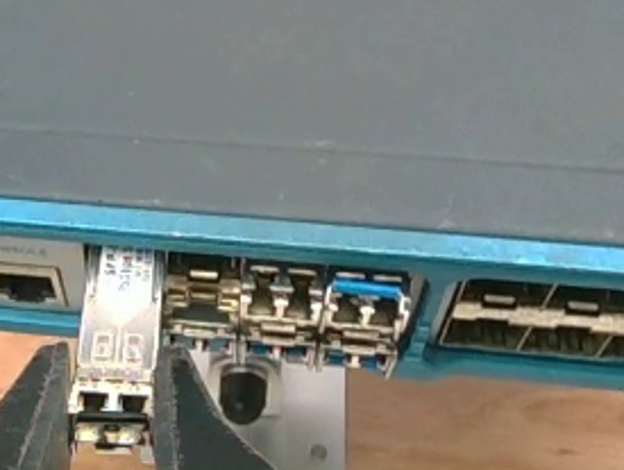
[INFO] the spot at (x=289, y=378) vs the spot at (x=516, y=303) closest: the spot at (x=516, y=303)
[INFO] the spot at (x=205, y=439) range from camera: 4in
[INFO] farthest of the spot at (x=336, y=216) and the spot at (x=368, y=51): the spot at (x=368, y=51)
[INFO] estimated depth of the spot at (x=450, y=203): 6in
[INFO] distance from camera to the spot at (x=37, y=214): 6in
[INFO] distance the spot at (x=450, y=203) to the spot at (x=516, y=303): 1in
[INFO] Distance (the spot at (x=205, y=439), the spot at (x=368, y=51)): 4in
